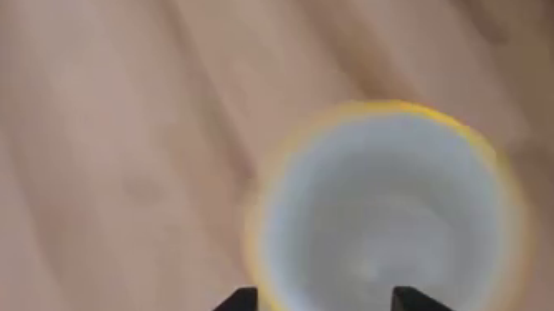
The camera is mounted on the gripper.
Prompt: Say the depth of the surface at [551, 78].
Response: ~26.6 centimeters

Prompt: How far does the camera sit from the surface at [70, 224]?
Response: ~31.6 centimeters

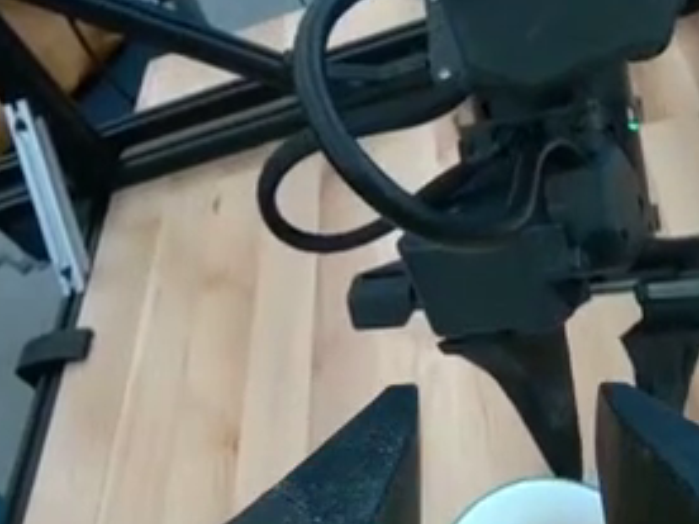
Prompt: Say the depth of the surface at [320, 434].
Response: ~48.6 centimeters

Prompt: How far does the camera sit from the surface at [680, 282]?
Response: ~25.8 centimeters

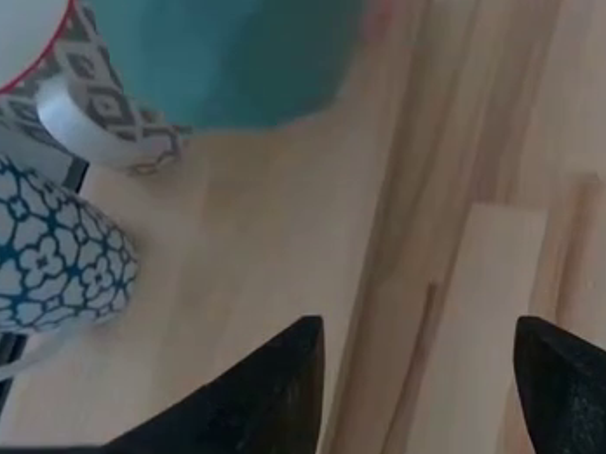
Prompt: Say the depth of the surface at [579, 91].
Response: ~30.3 centimeters

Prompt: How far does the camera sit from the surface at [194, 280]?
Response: ~31.0 centimeters

